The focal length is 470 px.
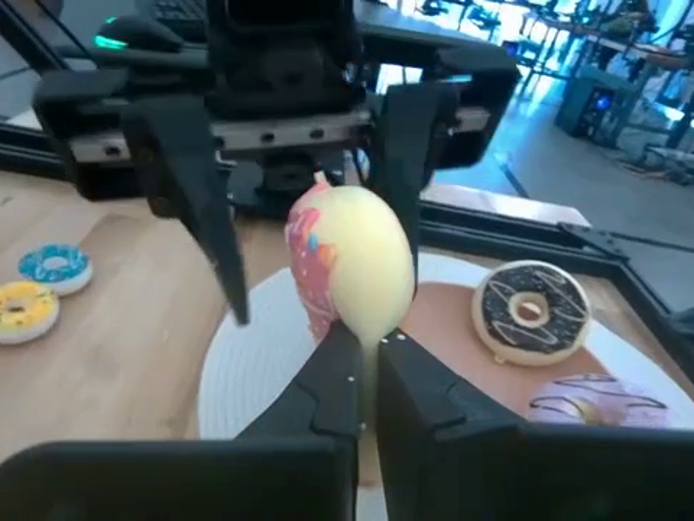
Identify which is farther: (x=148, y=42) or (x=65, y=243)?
(x=148, y=42)

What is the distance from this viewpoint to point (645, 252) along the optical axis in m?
2.737

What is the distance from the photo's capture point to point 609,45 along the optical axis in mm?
4190

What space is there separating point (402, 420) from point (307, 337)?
0.893ft

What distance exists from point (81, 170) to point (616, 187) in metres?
3.954

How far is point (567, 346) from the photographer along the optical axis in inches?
13.50

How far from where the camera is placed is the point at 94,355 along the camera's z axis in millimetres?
291

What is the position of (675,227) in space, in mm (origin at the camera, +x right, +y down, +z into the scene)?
(2072, -205, 3101)

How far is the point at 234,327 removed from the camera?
0.333m

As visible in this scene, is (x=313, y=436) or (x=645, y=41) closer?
(x=313, y=436)

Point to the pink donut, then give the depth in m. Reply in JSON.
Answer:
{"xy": [352, 269], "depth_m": 0.105}

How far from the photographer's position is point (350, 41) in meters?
0.185

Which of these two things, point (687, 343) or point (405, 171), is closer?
point (405, 171)

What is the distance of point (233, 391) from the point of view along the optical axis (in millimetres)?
288

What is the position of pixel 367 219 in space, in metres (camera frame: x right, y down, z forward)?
(0.005, -0.010, 0.111)

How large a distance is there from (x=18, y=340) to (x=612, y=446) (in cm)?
33.3

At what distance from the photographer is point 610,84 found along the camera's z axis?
4234 mm

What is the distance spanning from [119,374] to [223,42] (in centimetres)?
21.0
